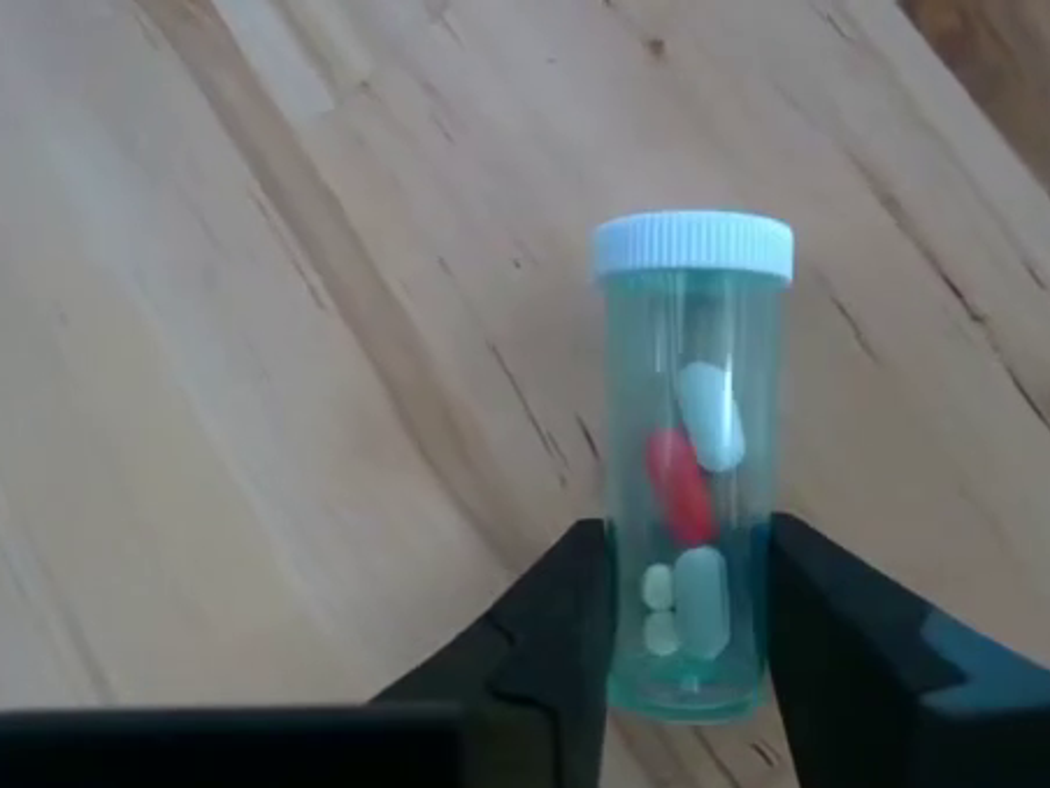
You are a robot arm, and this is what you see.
**Question:** How wide does the hand have to open to take the green medicine bottle in mm?
**Answer:** 22 mm

**Question:** What is the longest measurement of the green medicine bottle in mm?
**Answer:** 62 mm

